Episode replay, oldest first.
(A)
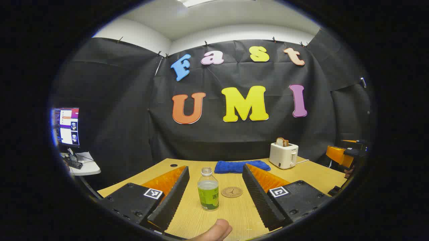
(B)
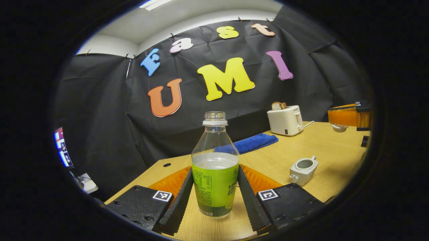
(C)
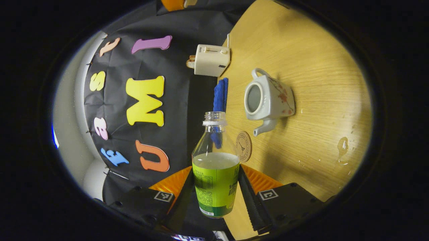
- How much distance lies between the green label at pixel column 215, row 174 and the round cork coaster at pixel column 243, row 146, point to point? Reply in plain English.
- Around 17 cm, point to point.
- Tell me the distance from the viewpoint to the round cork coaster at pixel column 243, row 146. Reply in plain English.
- Roughly 25 cm.
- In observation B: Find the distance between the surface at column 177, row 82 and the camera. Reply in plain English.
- I'd estimate 67 cm.
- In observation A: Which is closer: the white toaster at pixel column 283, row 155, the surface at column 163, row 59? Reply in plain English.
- The white toaster at pixel column 283, row 155 is the nearer one.
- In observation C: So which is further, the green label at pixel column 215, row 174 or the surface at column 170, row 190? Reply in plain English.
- The green label at pixel column 215, row 174 is further.
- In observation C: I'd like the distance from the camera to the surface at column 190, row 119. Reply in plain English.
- It's about 61 cm away.
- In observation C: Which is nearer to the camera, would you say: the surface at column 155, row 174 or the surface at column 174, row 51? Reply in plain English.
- Looks like the surface at column 174, row 51.
